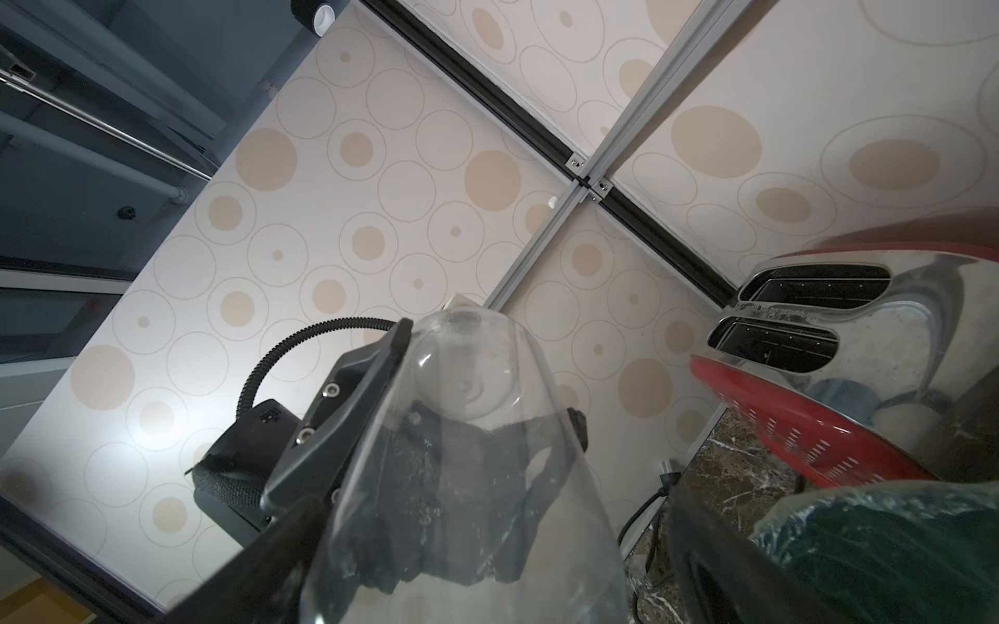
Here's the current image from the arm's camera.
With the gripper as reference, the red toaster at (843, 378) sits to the right.
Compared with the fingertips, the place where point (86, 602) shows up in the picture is lower.
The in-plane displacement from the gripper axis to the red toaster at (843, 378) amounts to 9.9 inches right and 2.7 inches down.
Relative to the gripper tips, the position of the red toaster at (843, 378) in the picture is higher.
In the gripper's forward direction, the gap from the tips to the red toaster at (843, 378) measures 5.8 inches.
